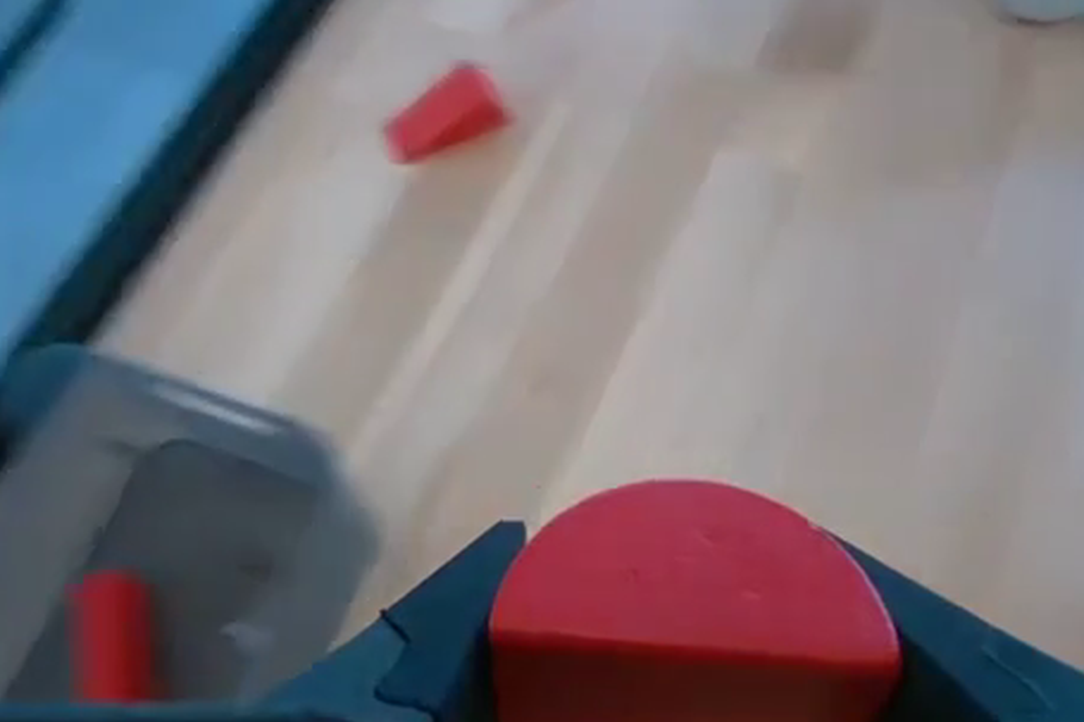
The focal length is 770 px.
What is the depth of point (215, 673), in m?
0.325
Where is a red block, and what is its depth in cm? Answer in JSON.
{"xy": [692, 632], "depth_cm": 7.4}
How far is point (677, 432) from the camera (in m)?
0.368
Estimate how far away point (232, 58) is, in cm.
42.6
